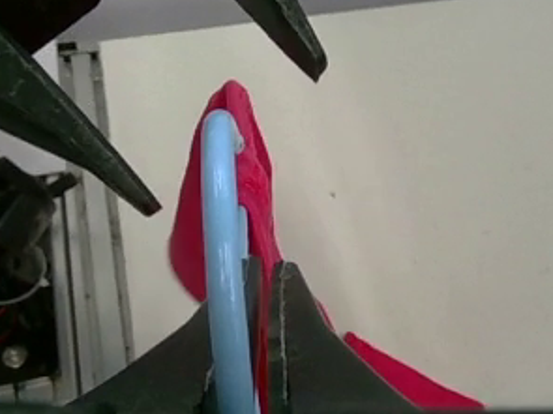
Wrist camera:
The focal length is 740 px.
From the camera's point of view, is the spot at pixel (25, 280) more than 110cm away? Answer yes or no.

no

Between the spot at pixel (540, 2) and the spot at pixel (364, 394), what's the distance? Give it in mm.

Around 915mm, point to point.

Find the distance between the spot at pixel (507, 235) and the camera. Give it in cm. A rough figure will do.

I'd estimate 71cm.

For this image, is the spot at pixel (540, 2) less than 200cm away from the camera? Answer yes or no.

yes

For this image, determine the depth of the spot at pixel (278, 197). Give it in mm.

727mm from the camera.

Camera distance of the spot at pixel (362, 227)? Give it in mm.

It's about 710mm away.

